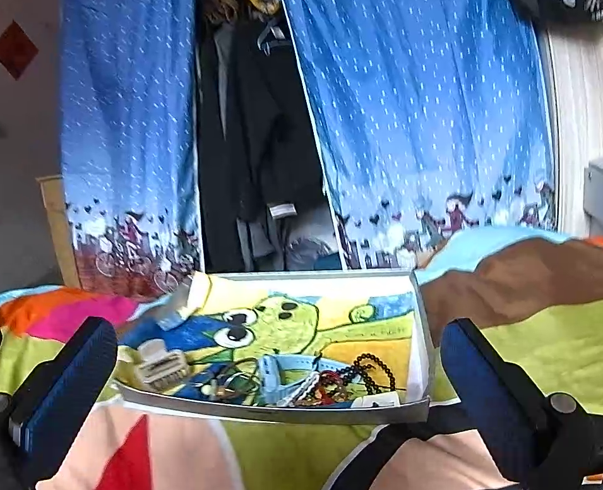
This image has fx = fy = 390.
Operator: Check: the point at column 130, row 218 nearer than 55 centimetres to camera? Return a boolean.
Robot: false
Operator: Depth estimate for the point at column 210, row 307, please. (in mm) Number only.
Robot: 573
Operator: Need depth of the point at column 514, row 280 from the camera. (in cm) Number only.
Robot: 48.0
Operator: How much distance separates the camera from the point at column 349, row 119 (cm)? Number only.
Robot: 99.7
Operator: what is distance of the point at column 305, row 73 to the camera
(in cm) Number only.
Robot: 96.7
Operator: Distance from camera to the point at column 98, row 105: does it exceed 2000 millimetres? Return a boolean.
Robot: false
